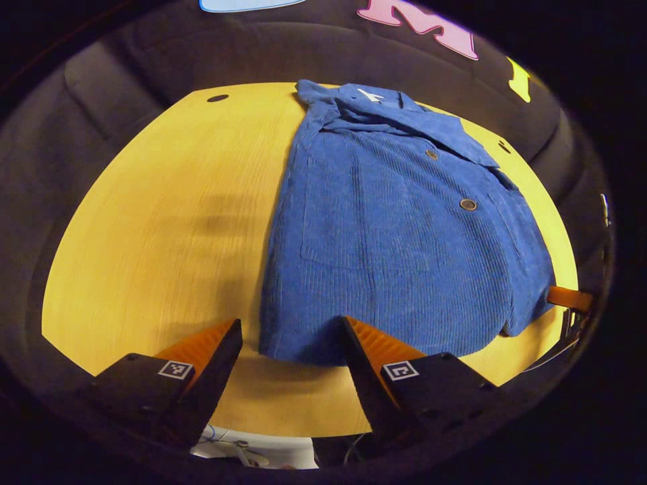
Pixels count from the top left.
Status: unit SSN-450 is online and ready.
What's the depth of the desk located at (162, 222) in this frame?
Answer:
18.0 cm.
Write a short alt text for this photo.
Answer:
Gripper over clothing on a wooden tabletop
distance camera the spot at pixel (222, 100)
Answer:
34.3 cm.
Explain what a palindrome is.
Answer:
A palindrome is a word or phrase that reads the same forwards and backwards, such as "level".
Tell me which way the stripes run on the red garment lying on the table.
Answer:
The garment is blue rather than red, and its fine ribs run roughly along its length.
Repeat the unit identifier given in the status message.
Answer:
SSN-450
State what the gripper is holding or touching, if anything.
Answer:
The open jaws aren't clearly holding anything, though the right one is over or touching the edge of the fabric.
Okay, how far behind the spot at pixel (422, 344) does the spot at pixel (185, 105) sit?
Answer:
20.2 cm.
